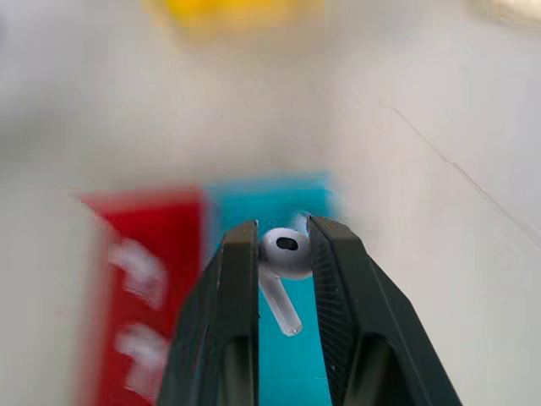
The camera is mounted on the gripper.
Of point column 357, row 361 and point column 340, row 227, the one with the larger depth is point column 340, row 227.
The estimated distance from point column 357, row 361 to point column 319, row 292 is two centimetres.
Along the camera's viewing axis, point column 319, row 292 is eight centimetres out.
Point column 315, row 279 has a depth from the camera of eight centimetres.
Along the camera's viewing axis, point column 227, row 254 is seven centimetres out.
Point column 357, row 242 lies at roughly seven centimetres from the camera.
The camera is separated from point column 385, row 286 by seven centimetres.
